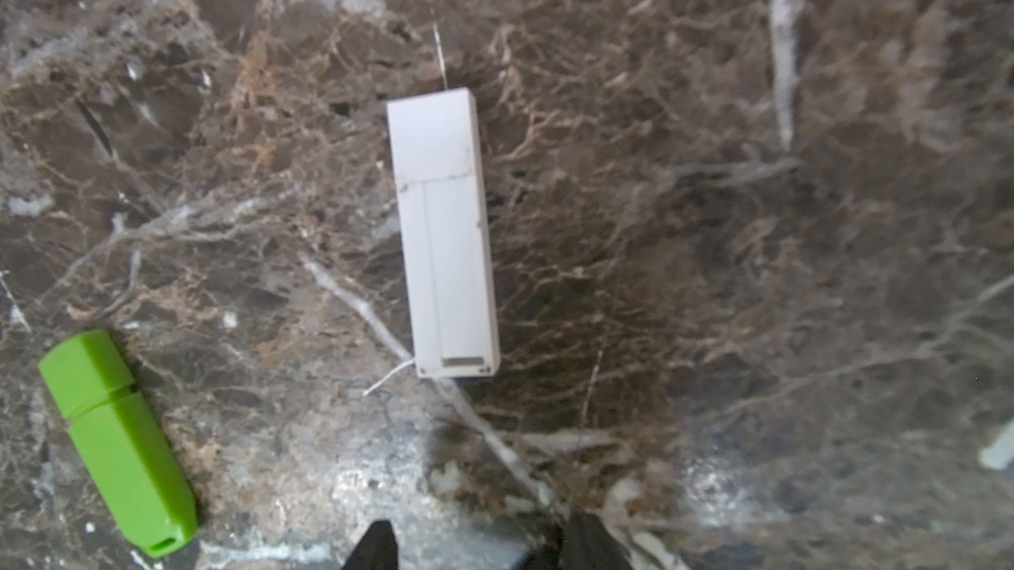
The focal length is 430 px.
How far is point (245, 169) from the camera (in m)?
0.107
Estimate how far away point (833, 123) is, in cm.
8.2
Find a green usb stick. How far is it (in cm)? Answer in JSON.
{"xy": [116, 431], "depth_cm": 11.5}
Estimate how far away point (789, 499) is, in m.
0.092
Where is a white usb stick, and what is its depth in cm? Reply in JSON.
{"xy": [435, 140], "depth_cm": 8.9}
